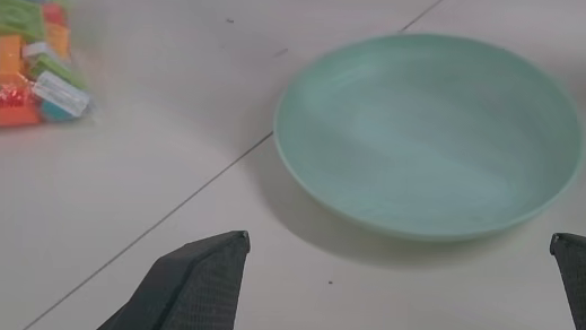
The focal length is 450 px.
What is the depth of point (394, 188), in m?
0.27
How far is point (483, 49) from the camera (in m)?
0.34
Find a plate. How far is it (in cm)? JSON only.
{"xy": [429, 133], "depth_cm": 30.4}
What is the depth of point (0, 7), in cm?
33.6
